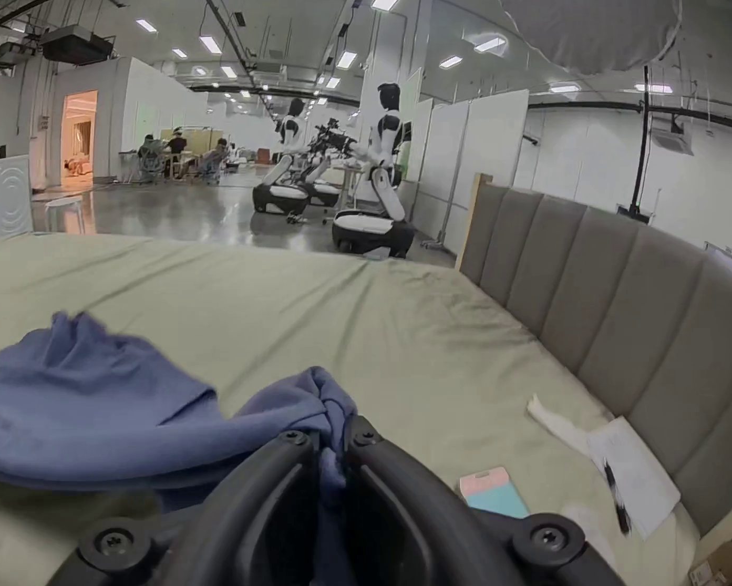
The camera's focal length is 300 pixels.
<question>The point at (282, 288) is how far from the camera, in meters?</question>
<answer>about 0.68 m</answer>
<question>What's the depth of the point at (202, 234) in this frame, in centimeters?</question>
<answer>about 267 cm</answer>
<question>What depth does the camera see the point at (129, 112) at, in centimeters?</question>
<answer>about 455 cm</answer>
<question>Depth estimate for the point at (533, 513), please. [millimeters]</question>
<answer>about 255 mm</answer>
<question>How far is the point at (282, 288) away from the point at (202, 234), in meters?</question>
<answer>about 2.53 m</answer>
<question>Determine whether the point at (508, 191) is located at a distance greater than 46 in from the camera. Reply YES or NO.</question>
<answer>NO</answer>
